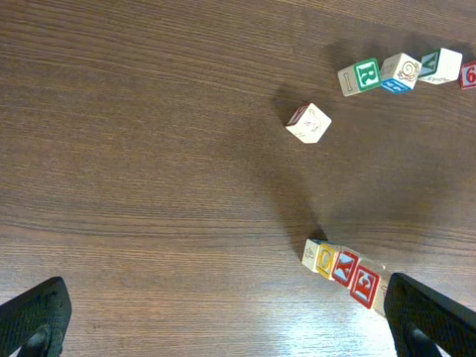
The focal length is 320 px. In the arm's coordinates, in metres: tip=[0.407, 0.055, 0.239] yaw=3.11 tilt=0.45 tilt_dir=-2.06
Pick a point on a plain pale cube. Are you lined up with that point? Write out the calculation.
Plain pale cube: pixel (311, 247)
Spot straight below the gripper: (179, 198)
Gap right in the image ≈ 0.145 m
Gap up in the image ≈ -0.055 m
Image right, in the arm's axes = (cos(yaw), sin(yaw)) = (cos(3.11), sin(3.11)) = (-1.000, 0.032)
Image up, in the arm's axes = (-sin(yaw), cos(yaw)) = (-0.032, -1.000)
Move = gap right * image right + gap up * image up = 0.145 * (-1.000, 0.032) + (-0.055) * (-0.032, -1.000) = (-0.143, 0.060) m
Goal = tip + move = (0.407, 0.055) + (-0.143, 0.060) = (0.264, 0.115) m
Length of the move = sqrt((-0.143)^2 + 0.060^2) = 0.155 m
Lined up (within 0.02 m)? 0.155 >= 0.02, so no
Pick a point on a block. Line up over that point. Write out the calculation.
Block: pixel (309, 122)
Spot straight below the gripper: (179, 198)
Gap right in the image ≈ 0.131 m
Gap up in the image ≈ 0.080 m
Image right, in the arm's axes = (cos(yaw), sin(yaw)) = (cos(3.11), sin(3.11)) = (-1.000, 0.032)
Image up, in the arm's axes = (-sin(yaw), cos(yaw)) = (-0.032, -1.000)
Move = gap right * image right + gap up * image up = 0.131 * (-1.000, 0.032) + 0.080 * (-0.032, -1.000) = (-0.134, -0.076) m
Goal = tip + move = (0.407, 0.055) + (-0.134, -0.076) = (0.273, -0.021) m
Length of the move = sqrt((-0.134)^2 + (-0.076)^2) = 0.154 m
Lined up to begin with (within 0.02 m)? 0.154 >= 0.02, so no
